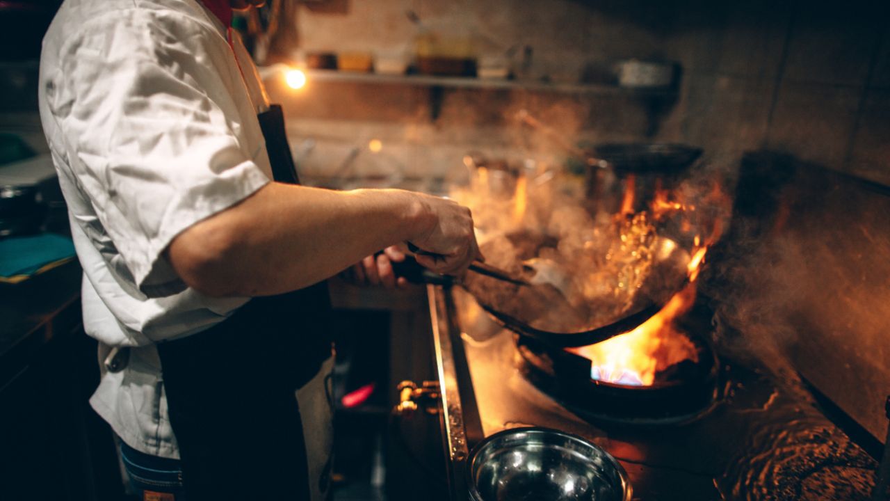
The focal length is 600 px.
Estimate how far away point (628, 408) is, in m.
0.96
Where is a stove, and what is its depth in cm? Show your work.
Position in the image: (644, 424)
Edge pixels: (438, 367), (872, 471)
Size in pixels = √((872 - 438)² + (471 - 367)²) = 446 px
Physical size ≈ 71.9 cm
Depth = focal length · physical size / size in pixels = 600 · 71.9 / 446 = 96.7 cm
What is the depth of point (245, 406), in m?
0.87
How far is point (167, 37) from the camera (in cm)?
64.2
